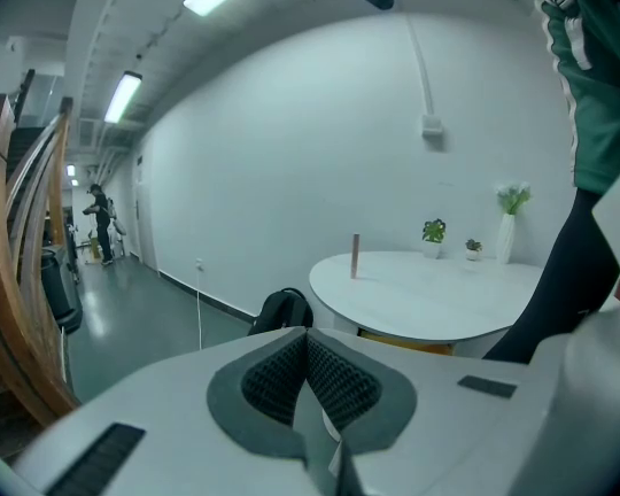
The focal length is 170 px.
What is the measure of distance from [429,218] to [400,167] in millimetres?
279

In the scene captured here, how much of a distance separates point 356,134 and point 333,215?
0.433 m

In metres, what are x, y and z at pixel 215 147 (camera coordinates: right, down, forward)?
(-0.759, -0.808, 1.164)

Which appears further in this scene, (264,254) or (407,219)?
(264,254)

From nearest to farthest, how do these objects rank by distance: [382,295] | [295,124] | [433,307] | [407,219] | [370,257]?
1. [433,307]
2. [382,295]
3. [370,257]
4. [407,219]
5. [295,124]

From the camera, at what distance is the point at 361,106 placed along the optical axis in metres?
0.719

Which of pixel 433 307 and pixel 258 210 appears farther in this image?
pixel 258 210

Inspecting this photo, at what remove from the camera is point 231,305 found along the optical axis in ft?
4.591

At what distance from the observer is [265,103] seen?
919 mm

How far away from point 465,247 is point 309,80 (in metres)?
1.229

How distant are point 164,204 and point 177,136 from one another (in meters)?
0.812

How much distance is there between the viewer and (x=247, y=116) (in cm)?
99.2

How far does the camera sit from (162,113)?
149.2 cm

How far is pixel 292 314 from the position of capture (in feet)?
3.115

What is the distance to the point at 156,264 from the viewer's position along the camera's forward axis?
2.053 metres

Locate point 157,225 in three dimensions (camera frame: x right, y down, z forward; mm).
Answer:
(-2010, -285, 1832)

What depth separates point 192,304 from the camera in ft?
4.958

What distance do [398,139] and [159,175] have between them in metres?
2.552

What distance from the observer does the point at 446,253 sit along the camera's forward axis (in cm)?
69.9

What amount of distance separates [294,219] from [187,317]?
4.347 feet

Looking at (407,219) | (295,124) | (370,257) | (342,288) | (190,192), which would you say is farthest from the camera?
(190,192)

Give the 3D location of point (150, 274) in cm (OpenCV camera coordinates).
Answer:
(-236.4, 42.3, 202.0)

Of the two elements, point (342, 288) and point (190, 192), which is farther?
point (190, 192)
